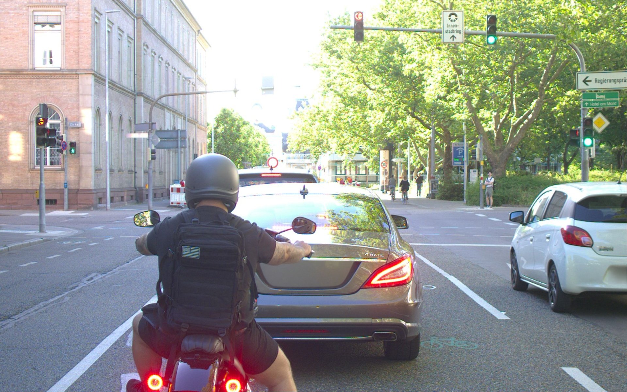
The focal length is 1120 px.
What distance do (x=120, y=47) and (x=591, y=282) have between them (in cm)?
4471

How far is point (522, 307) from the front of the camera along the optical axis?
43.0 feet

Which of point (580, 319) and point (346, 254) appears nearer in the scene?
point (346, 254)

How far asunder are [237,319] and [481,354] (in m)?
5.11

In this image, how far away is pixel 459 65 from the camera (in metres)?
54.6

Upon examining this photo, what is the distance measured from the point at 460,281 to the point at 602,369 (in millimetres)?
7172

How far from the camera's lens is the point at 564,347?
10.1m

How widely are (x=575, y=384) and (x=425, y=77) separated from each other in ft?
202

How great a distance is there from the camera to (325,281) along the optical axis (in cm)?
811

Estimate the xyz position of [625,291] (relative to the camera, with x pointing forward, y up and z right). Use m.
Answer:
(11.56, -1.02, 3.24)

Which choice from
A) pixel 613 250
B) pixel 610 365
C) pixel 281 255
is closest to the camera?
pixel 281 255

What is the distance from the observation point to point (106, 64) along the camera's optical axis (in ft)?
166

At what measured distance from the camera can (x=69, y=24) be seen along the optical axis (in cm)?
4883

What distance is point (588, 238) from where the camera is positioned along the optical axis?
11688 mm

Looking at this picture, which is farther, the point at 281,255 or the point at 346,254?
the point at 346,254

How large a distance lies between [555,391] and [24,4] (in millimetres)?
43732

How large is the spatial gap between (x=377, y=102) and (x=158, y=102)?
17817 millimetres

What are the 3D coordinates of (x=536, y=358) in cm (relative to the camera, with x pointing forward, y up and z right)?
(938, -138, 189)

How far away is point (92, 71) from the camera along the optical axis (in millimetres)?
48277

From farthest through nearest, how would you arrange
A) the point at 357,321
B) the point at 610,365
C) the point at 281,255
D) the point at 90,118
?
the point at 90,118
the point at 610,365
the point at 357,321
the point at 281,255

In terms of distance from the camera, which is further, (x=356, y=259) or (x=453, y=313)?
(x=453, y=313)

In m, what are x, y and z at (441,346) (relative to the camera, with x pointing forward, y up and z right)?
(10.06, -1.38, 1.16)

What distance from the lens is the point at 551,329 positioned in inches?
442
